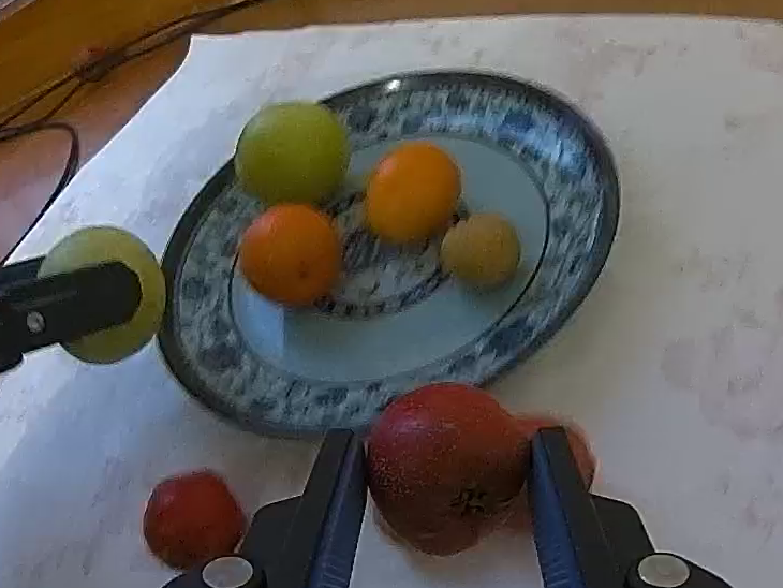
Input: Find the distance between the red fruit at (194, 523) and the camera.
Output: Maybe 16.2 cm.
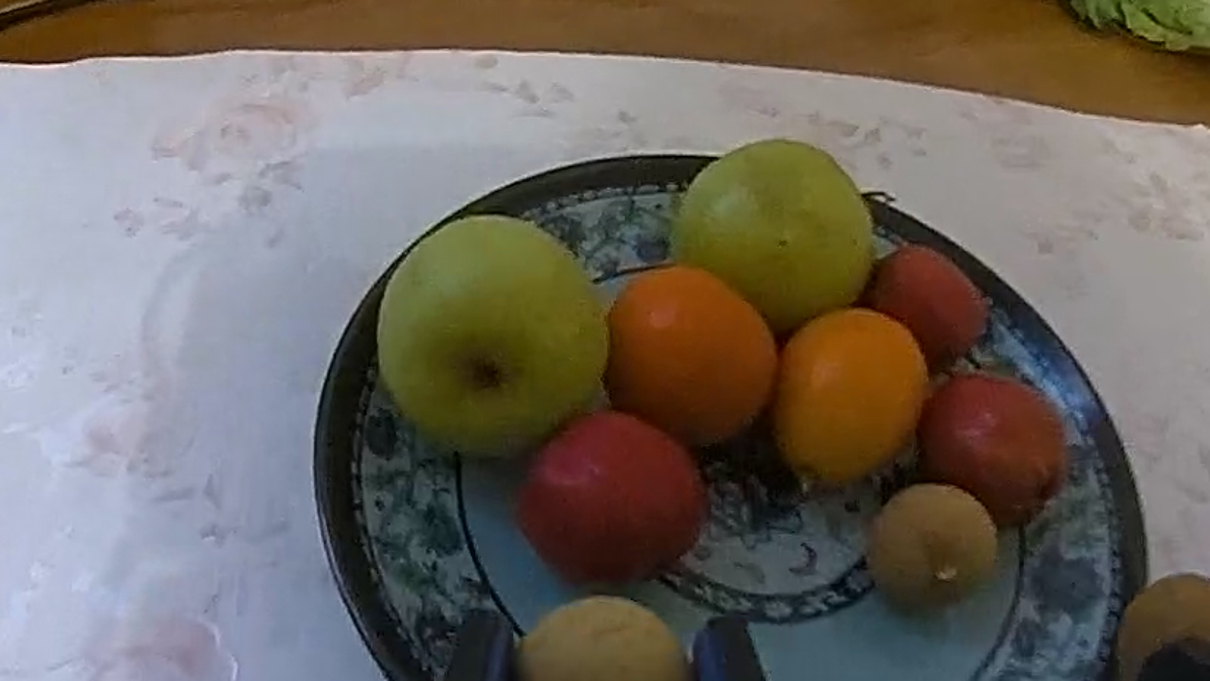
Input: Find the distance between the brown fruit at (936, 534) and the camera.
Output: Maybe 15.8 cm.
